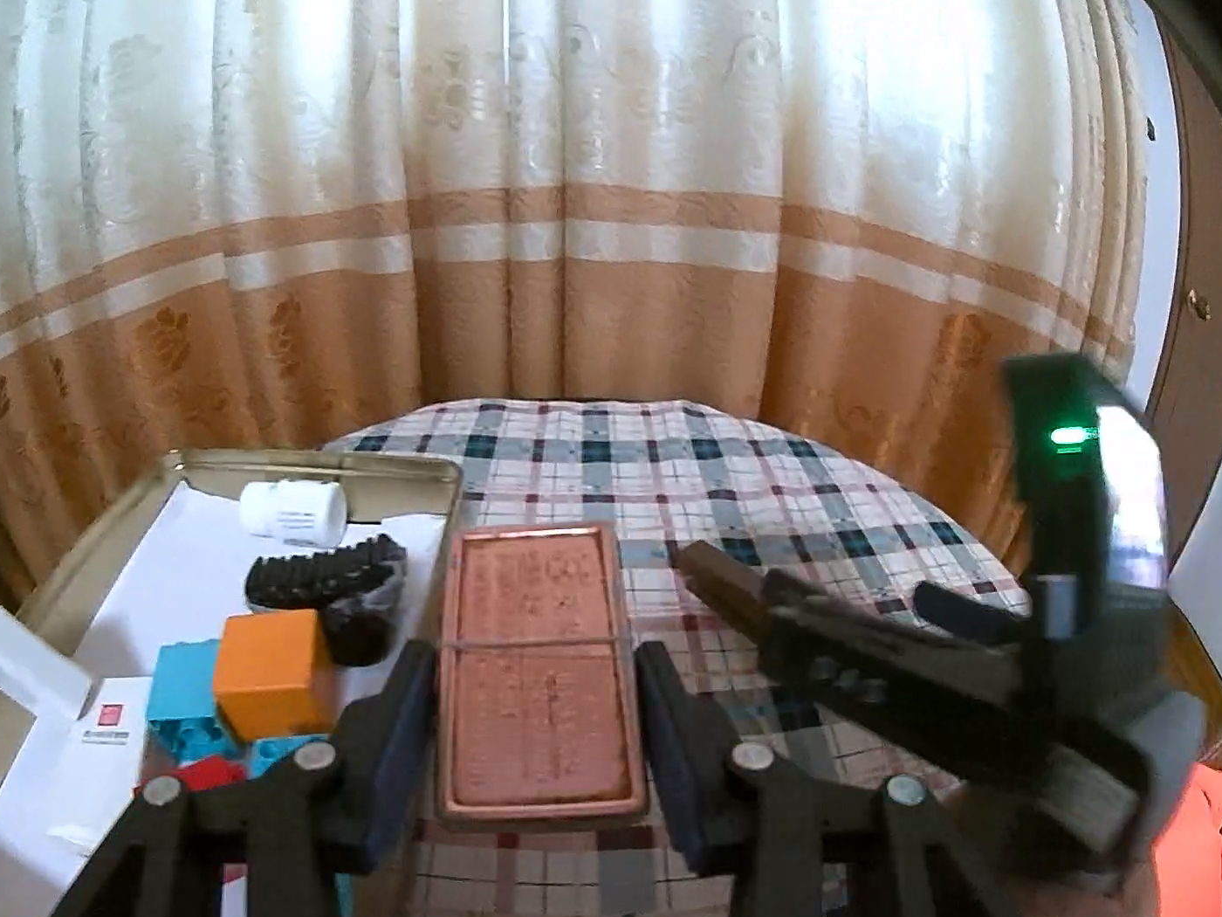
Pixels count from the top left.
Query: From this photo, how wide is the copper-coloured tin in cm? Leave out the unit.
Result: 4.0
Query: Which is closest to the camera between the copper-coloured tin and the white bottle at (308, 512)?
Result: copper-coloured tin
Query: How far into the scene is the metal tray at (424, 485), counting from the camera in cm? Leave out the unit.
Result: 28.4
